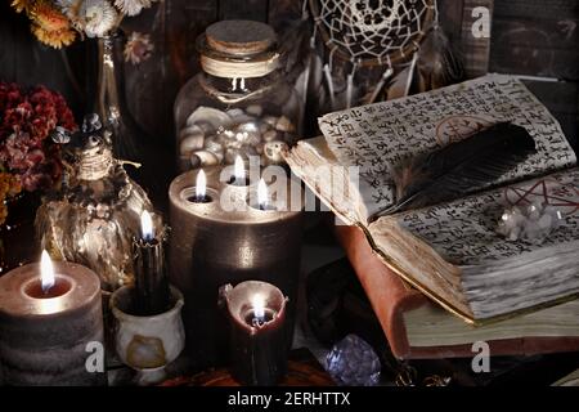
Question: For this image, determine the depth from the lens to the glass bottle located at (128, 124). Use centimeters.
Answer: 131.7

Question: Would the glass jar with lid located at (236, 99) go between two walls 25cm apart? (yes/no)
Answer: yes

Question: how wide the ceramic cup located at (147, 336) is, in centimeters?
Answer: 5.1

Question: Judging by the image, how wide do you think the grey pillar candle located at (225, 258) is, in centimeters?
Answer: 9.6

